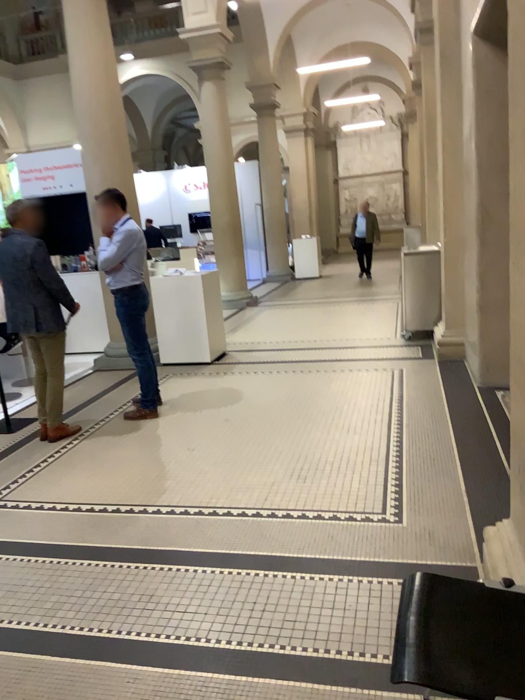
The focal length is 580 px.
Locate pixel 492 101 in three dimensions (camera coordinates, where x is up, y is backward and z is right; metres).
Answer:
(1.95, -4.60, 1.81)

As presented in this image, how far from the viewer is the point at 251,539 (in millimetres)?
2779

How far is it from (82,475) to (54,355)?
39.6 inches

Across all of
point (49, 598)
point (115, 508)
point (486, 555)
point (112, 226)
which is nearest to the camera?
point (486, 555)

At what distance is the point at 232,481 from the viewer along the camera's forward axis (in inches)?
135

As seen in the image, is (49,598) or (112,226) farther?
(112,226)

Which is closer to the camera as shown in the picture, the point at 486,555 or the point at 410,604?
the point at 410,604

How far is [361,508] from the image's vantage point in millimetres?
2971

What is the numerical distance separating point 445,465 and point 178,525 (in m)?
1.58

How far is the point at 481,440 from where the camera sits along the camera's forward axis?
12.1 ft

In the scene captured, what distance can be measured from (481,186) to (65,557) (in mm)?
4040

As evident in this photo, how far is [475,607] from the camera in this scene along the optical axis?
60.5 inches

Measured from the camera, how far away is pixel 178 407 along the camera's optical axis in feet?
16.2

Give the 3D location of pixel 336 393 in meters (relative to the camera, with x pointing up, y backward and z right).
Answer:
(-0.38, -4.83, 0.60)

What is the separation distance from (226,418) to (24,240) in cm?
196

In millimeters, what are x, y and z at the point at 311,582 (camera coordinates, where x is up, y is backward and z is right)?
(-971, -2410, 200)

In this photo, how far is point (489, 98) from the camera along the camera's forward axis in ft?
15.0

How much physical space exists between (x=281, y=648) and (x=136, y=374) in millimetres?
3045

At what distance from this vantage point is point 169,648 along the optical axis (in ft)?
6.89

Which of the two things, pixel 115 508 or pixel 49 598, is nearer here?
pixel 49 598

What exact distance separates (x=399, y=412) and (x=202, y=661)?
2.66m

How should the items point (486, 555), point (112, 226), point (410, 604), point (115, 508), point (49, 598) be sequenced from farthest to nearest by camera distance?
point (112, 226)
point (115, 508)
point (49, 598)
point (486, 555)
point (410, 604)

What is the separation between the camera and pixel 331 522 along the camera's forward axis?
2.87 m
